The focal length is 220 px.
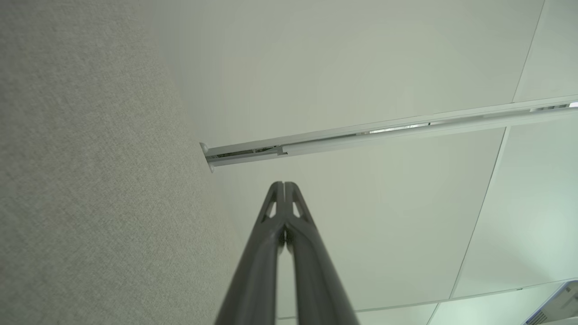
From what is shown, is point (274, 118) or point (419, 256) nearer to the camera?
point (274, 118)

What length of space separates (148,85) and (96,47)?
0.244 feet

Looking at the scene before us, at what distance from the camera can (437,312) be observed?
124.8cm

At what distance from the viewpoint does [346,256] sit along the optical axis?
1004 mm

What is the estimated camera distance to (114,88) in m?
0.20

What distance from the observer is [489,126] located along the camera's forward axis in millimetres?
695

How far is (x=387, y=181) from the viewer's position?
82.0 cm

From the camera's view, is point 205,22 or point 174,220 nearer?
point 174,220

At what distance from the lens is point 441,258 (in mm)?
1021

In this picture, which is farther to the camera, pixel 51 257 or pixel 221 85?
pixel 221 85

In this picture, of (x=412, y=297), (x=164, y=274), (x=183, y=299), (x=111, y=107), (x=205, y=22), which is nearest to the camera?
(x=111, y=107)

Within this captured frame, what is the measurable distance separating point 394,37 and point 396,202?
576mm

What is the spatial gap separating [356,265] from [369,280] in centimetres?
14.5

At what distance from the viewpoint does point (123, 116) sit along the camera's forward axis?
20.9 centimetres

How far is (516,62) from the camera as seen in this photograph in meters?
0.63

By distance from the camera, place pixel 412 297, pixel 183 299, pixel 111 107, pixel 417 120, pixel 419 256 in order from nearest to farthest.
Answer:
pixel 111 107, pixel 183 299, pixel 417 120, pixel 419 256, pixel 412 297

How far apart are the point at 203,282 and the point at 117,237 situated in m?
0.17

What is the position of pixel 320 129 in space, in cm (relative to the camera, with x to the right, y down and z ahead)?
(10.0, -13.9, 73.1)

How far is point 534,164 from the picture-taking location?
77.1 centimetres

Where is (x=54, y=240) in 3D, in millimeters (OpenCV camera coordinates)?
(-150, 44, 132)

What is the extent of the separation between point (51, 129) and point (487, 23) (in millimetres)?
916

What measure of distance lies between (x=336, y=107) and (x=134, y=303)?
26.17 inches

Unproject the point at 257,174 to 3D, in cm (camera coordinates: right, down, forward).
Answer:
(-11.9, 0.8, 79.7)
